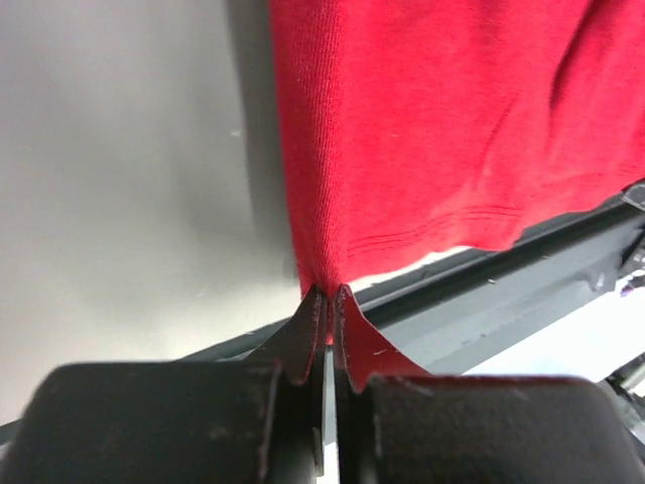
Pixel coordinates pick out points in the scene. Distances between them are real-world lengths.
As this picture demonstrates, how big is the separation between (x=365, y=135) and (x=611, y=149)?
15.0 centimetres

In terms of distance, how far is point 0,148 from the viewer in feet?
0.279

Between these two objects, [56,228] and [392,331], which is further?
[392,331]

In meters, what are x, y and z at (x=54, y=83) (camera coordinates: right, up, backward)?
(-0.058, 0.034, -0.082)

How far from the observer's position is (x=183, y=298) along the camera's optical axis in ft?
0.456

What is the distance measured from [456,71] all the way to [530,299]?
0.795 feet

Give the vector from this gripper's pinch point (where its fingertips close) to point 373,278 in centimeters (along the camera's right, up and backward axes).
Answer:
(2.3, 0.0, -5.6)

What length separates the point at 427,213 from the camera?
0.158 m

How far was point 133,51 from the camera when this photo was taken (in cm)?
8.5

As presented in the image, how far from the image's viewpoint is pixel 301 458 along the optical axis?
0.200 ft

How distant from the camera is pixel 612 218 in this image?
30.8 cm

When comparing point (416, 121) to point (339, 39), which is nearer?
point (339, 39)

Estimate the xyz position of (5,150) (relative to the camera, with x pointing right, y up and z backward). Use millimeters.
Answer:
(-71, 20, -86)

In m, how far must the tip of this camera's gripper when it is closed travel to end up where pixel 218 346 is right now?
0.055

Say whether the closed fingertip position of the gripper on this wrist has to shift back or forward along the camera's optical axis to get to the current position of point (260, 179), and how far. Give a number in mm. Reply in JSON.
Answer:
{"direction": "back", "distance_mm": 26}

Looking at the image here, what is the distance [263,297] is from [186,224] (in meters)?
0.051

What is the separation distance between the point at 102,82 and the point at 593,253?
13.93 inches

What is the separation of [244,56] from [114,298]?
84mm

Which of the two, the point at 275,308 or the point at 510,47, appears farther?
the point at 275,308

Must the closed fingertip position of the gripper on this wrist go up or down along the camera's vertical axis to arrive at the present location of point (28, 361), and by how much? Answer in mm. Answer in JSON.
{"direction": "down", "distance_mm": 19}

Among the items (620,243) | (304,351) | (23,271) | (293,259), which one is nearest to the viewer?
(304,351)

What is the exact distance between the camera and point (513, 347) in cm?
36.6

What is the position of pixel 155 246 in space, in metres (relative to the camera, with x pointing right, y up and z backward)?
(-0.052, -0.001, -0.120)

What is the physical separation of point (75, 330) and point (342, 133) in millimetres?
104

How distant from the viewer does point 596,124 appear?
175 millimetres

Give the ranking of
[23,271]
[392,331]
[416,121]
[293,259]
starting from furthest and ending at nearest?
[392,331]
[293,259]
[416,121]
[23,271]

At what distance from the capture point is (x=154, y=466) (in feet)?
0.096
